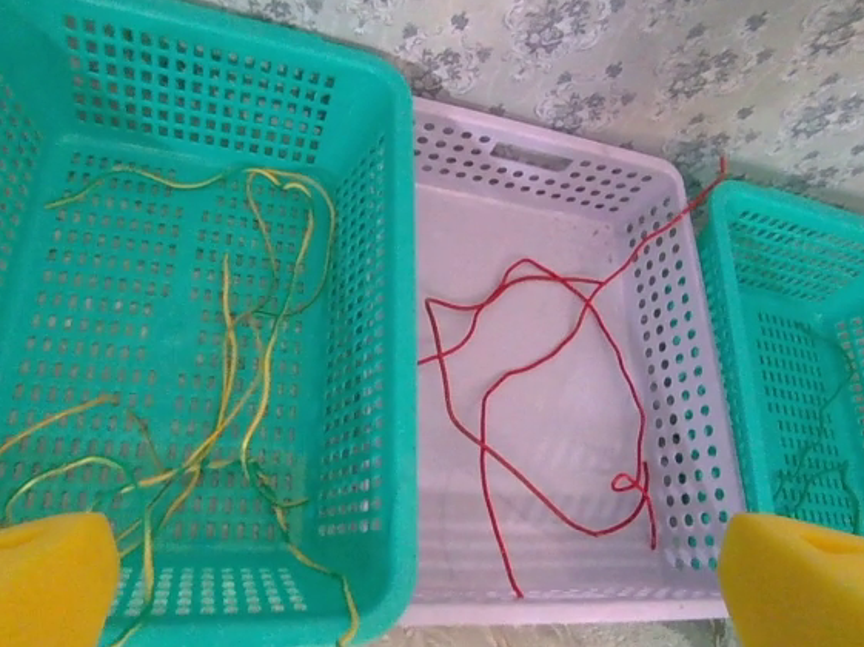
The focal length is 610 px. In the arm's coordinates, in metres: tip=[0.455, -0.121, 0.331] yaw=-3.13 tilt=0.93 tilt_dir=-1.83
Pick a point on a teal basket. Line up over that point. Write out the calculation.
Teal basket: at (56, 80)
Going straight down, the gripper lands at: (256, 587)
Gap right in the picture ≈ -0.159 m
Gap up in the picture ≈ 0.297 m
Picture right, in the arm's axes = (cos(yaw), sin(yaw)) = (cos(-3.13), sin(-3.13)) = (-1.000, -0.012)
Picture up, in the arm's axes = (-sin(yaw), cos(yaw)) = (0.012, -1.000)
Move = gap right × picture right + gap up × picture up = -0.159 × (-1.000, -0.012) + 0.297 × (0.012, -1.000) = (0.163, -0.295) m
Goal = tip + move = (0.455, -0.121) + (0.163, -0.295) = (0.618, -0.416) m
Length of the move = √(0.163² + (-0.295)²) = 0.337 m
Already lined up (within 0.02 m)? 0.337 ≥ 0.02, so no
